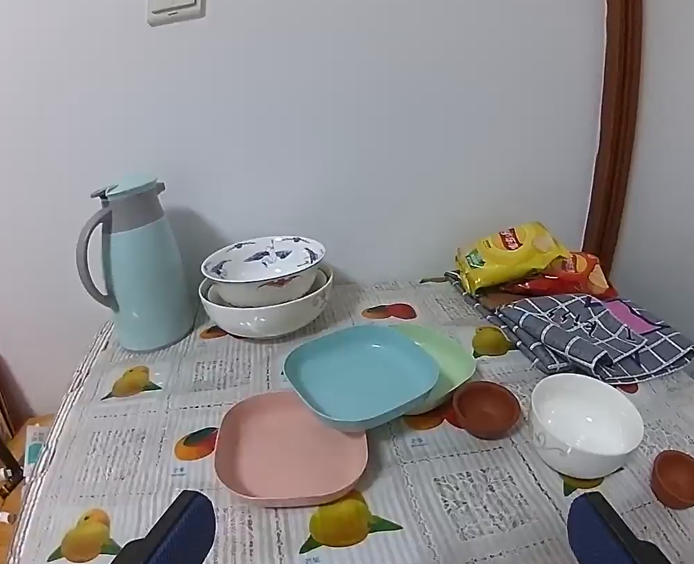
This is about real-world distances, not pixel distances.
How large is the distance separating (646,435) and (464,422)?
8.98 inches

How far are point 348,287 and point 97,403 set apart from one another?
0.45m

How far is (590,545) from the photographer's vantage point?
77 millimetres

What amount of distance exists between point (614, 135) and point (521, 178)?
0.23 metres

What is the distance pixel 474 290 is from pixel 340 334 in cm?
28.2

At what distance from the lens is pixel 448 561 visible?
0.879ft

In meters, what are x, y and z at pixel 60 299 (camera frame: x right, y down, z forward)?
(-0.520, 0.001, 0.646)

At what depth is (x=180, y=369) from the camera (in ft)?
1.72

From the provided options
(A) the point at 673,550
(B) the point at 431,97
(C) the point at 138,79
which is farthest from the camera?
(B) the point at 431,97

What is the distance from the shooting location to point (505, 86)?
0.68 m

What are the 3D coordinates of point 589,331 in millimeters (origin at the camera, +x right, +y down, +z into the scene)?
(342, 58, 532)

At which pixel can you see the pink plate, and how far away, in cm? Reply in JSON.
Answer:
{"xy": [291, 449], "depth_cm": 38.6}

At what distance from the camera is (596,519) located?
78mm

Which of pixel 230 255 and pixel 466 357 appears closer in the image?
pixel 466 357

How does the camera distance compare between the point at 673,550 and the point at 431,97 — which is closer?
the point at 673,550

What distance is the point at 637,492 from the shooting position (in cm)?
30.5

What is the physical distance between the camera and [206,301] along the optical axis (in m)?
0.55

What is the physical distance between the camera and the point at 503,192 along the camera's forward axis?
75.7 cm
